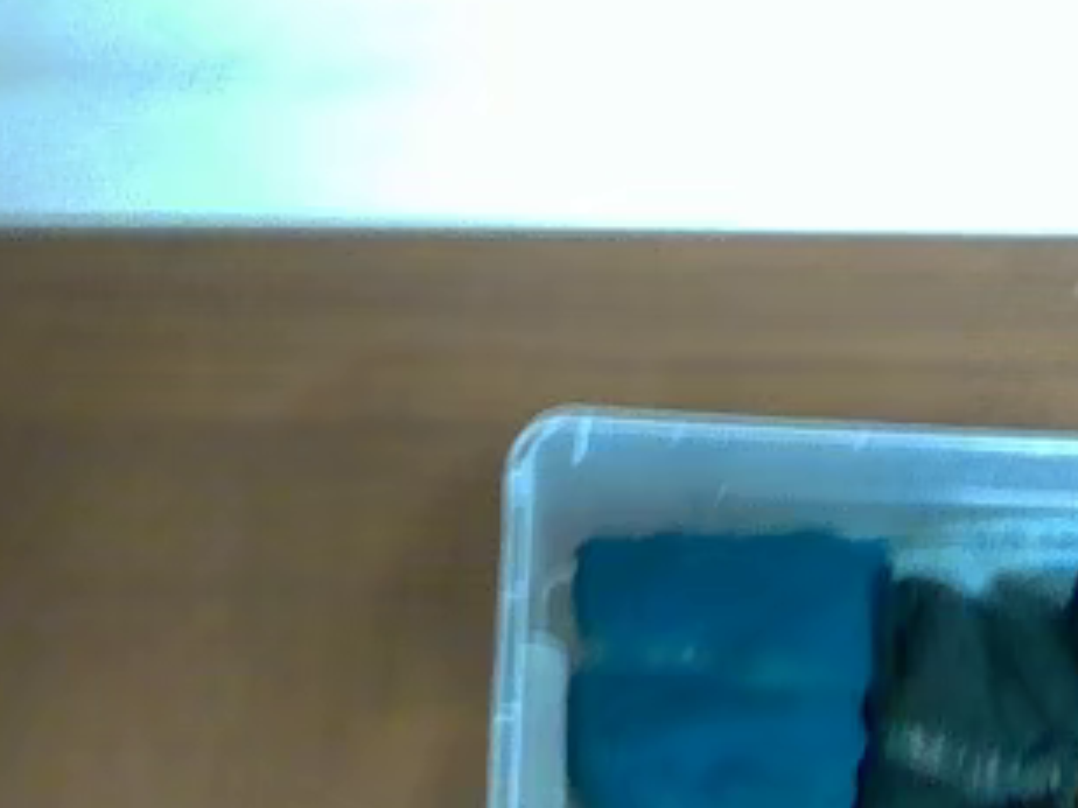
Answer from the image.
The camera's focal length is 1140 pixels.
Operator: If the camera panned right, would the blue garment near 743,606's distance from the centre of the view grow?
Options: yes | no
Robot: no
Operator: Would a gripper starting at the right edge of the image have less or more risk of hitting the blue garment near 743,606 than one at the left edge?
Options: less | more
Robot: more
